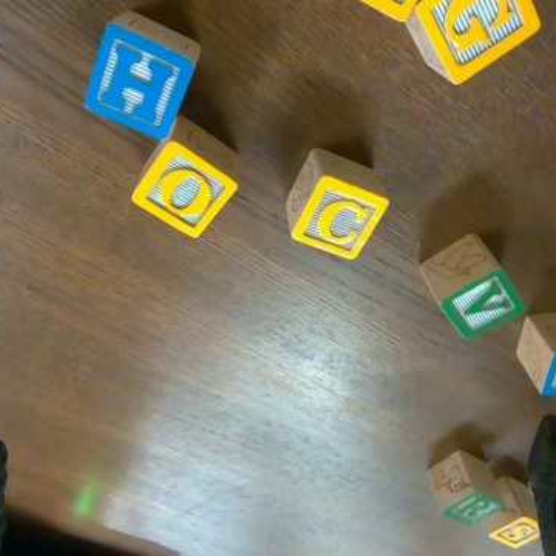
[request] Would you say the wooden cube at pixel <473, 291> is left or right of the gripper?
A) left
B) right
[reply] B
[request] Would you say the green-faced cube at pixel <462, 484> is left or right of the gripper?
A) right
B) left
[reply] A
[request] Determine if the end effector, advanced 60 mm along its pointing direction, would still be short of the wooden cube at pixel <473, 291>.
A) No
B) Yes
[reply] B
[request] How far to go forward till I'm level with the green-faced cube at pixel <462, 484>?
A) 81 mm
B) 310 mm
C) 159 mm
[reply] C
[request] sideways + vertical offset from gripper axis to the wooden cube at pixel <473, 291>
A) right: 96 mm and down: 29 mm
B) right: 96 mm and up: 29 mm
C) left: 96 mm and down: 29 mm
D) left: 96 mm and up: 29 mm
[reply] A
